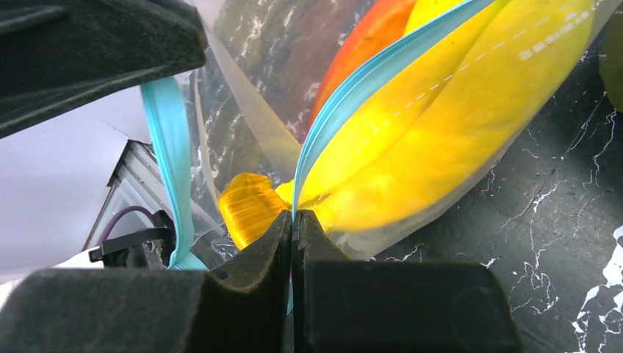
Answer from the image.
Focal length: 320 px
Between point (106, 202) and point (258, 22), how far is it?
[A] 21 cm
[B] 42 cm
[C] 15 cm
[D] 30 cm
B
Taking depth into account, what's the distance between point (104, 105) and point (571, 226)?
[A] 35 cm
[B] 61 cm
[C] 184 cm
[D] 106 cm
B
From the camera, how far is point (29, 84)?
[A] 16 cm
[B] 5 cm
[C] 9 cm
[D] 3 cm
C
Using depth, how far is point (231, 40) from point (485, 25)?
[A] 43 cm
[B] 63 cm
A
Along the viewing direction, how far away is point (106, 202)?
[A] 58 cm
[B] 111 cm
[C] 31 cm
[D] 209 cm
A
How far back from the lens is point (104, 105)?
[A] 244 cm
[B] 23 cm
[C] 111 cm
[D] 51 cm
D
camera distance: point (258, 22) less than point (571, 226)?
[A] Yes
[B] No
B
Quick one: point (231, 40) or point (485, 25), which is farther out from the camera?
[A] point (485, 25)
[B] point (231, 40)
B
